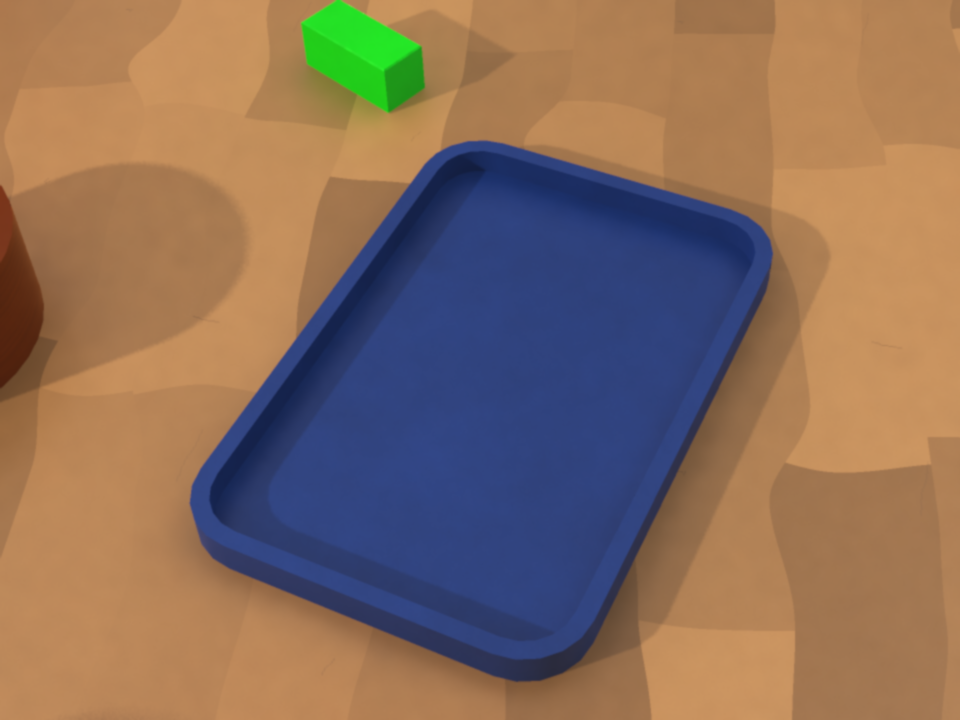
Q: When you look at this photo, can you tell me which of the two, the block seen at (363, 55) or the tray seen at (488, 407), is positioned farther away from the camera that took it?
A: The block
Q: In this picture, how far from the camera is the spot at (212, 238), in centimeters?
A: About 64.9 centimetres
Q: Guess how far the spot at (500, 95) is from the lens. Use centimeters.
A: About 70.3 centimetres
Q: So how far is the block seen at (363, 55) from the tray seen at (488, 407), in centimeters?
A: About 19.3 centimetres
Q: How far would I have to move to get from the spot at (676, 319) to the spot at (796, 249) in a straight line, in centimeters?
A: About 6.5 centimetres
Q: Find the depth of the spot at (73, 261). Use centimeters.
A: About 64.2 centimetres
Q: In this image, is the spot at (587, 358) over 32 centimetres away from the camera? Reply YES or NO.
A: YES
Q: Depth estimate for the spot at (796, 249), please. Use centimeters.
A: About 63.2 centimetres
